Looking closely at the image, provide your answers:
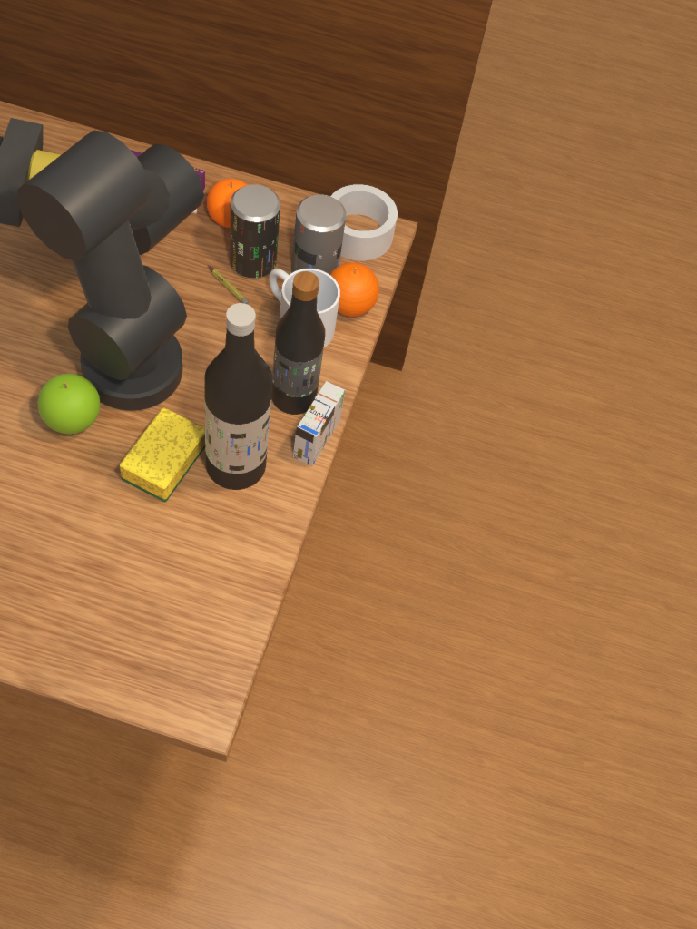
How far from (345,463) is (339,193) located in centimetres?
76.5

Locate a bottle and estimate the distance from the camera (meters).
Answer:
(237,405), 1.258 meters

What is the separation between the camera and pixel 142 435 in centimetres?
140.3

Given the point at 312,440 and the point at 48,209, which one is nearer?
the point at 48,209

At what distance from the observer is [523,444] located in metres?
2.354

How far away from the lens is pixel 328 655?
2.075m

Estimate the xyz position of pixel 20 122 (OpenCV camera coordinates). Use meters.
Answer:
(-0.421, -0.440, 1.467)

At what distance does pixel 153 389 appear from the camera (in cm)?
144.0

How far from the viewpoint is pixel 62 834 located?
1870 millimetres

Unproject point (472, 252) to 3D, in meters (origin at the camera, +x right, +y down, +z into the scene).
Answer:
(0.283, -0.484, 2.610)

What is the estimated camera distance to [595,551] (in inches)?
88.31

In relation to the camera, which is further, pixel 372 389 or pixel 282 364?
pixel 372 389

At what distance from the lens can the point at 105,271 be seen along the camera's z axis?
1.292 m

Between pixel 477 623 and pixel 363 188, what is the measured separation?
2.899ft

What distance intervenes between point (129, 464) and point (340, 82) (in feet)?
2.644

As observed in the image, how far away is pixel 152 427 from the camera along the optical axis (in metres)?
1.410

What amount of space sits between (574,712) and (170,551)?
998 millimetres

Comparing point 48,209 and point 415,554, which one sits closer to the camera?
point 48,209
